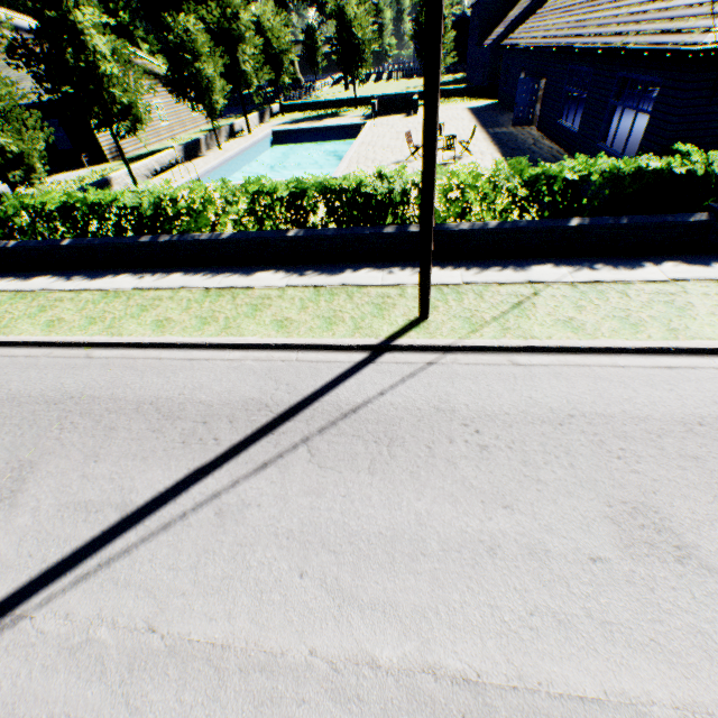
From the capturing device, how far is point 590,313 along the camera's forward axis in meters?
6.55

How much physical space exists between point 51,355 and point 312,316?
5.35m

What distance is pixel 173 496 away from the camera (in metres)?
4.59

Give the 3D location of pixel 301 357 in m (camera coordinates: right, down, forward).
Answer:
(-1.05, -0.03, 6.52)

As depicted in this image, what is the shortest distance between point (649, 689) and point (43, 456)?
7.49m

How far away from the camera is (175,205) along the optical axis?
10344 mm

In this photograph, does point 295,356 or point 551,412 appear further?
point 295,356

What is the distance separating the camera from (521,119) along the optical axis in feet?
66.0

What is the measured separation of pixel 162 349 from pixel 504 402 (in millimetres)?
6344

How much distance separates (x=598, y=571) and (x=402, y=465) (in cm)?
224

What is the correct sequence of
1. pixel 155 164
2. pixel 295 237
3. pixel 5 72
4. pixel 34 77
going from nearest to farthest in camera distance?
1. pixel 295 237
2. pixel 34 77
3. pixel 155 164
4. pixel 5 72

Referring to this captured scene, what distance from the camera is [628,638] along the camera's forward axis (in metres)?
3.14

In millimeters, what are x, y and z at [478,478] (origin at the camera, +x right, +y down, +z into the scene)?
(1466, 1466, 4406)

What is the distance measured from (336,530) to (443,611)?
1.34m

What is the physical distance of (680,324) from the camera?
6094mm

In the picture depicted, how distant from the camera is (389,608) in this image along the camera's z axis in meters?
3.46

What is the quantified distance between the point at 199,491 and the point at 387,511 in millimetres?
2419

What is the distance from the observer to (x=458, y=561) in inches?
147

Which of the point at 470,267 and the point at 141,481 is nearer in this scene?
the point at 141,481

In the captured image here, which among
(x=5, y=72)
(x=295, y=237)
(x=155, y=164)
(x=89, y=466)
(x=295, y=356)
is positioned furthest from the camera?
(x=5, y=72)

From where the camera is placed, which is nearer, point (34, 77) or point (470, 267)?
point (470, 267)

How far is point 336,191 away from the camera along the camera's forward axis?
8586mm

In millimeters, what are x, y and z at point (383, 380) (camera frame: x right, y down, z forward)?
(394, 357, 5863)
